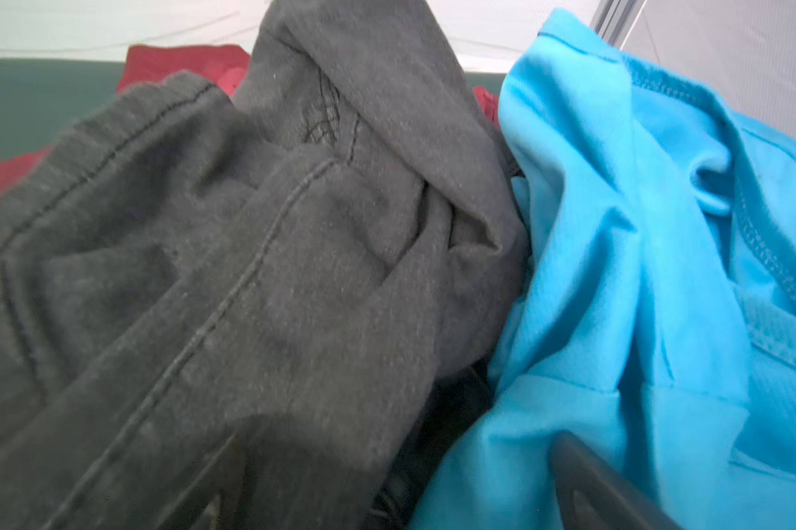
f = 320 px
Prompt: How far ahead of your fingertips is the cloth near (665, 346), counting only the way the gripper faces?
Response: Around 0.010 m.

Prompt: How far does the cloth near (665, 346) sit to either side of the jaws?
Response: Right: 0.083 m.

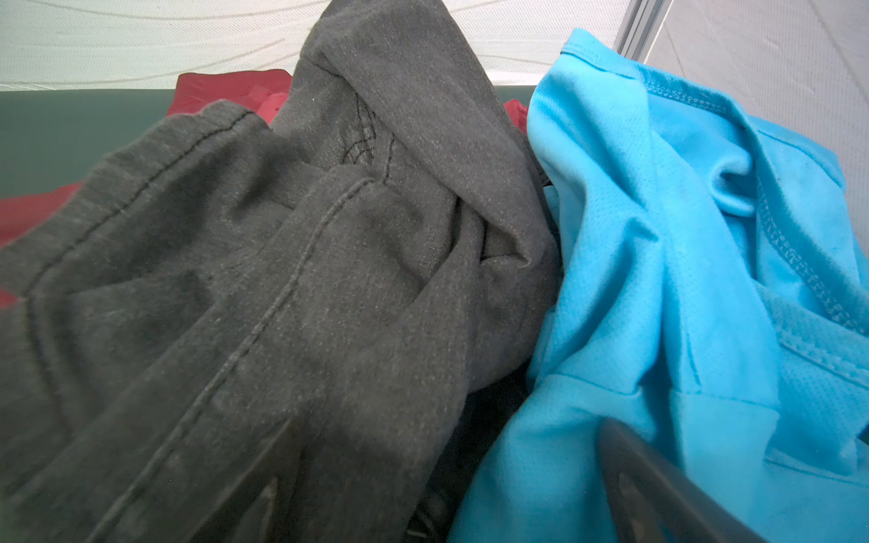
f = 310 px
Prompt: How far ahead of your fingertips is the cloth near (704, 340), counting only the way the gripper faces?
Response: Around 0.008 m.

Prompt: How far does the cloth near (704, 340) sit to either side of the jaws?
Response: Right: 0.080 m.

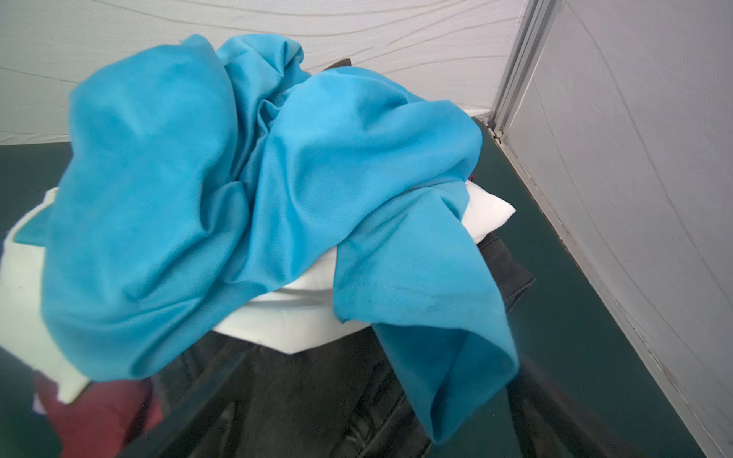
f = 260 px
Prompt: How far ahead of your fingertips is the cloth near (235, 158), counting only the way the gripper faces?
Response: Around 0.080 m.

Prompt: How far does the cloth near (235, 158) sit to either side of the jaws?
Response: Left: 0.070 m.

